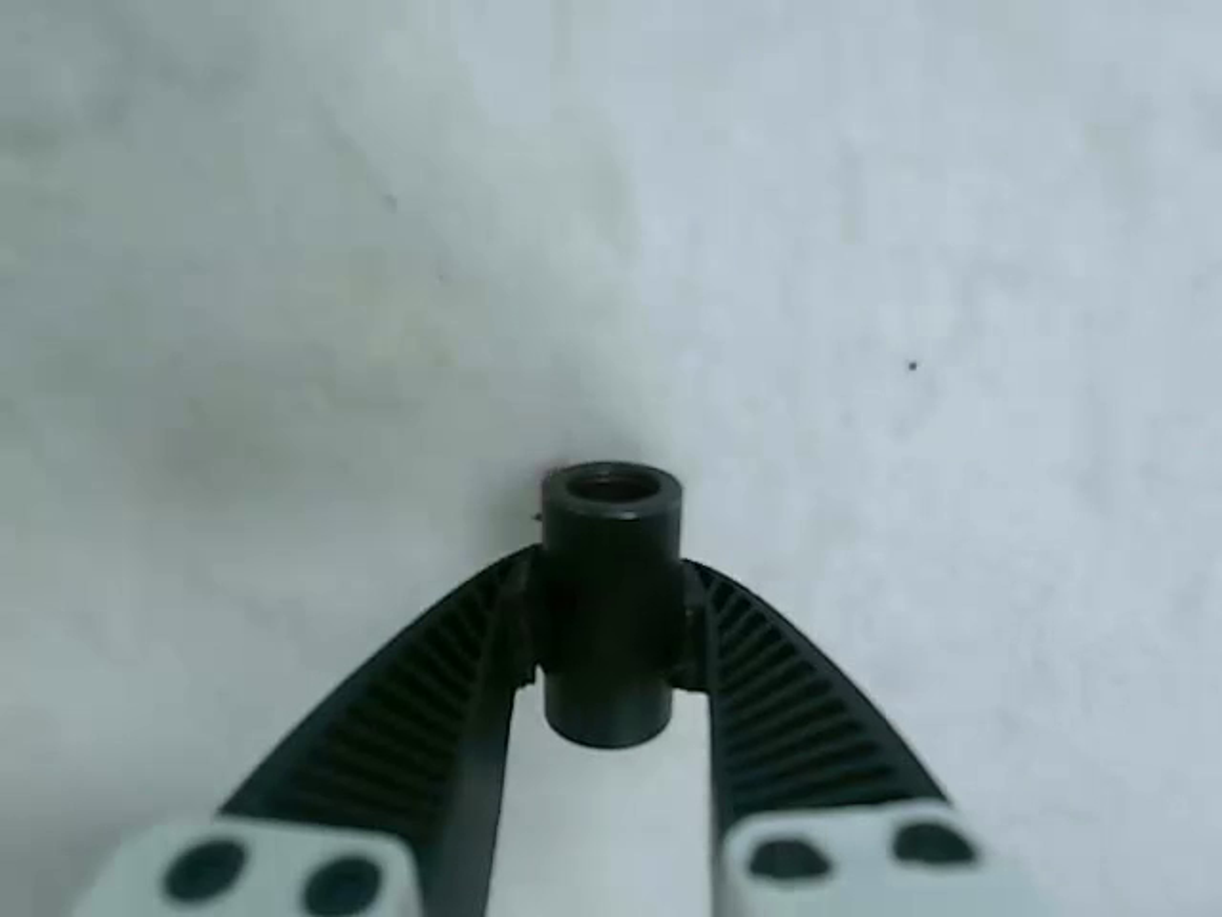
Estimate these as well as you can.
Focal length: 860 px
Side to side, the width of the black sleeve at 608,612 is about 1.9 cm.
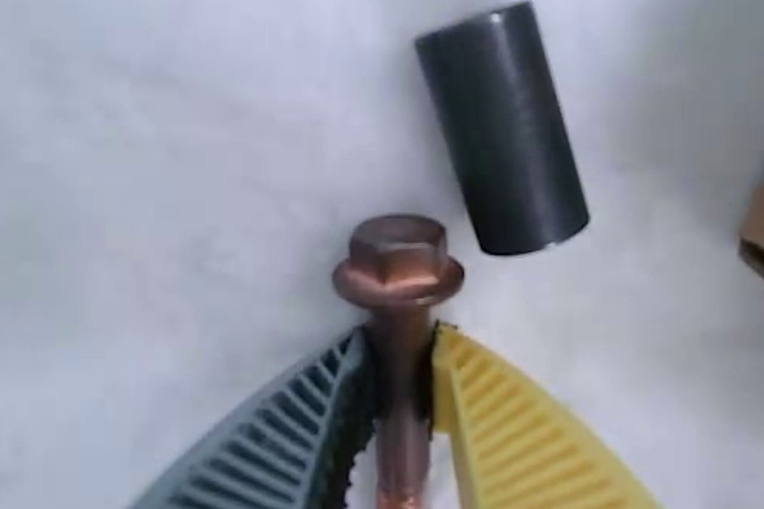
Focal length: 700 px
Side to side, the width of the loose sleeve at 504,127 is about 2.0 cm.
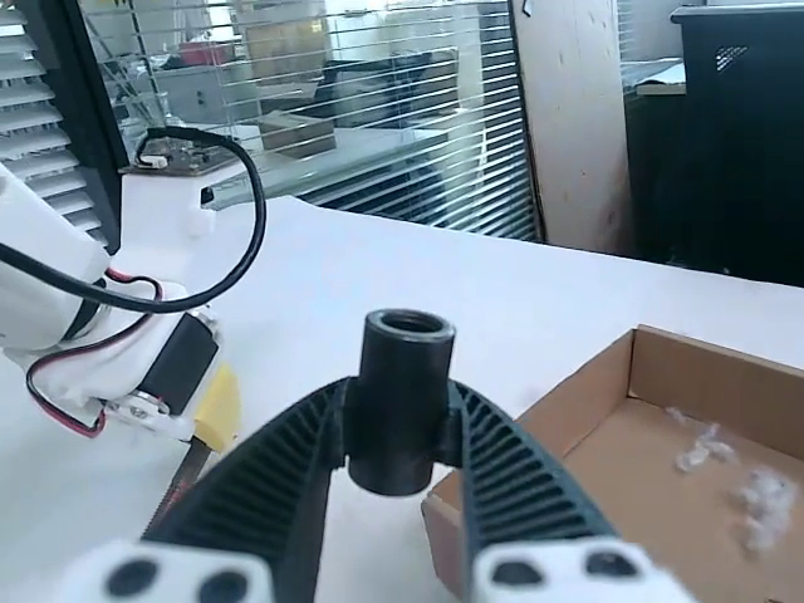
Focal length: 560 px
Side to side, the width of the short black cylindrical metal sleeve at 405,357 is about 2.1 cm.
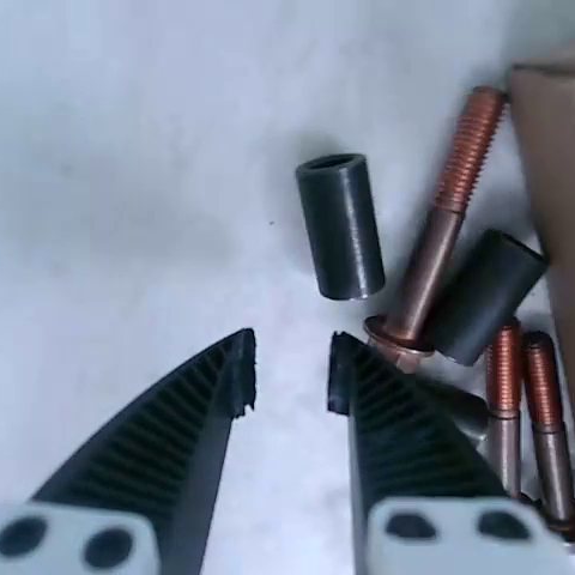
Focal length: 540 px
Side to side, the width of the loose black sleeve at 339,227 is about 1.7 cm.
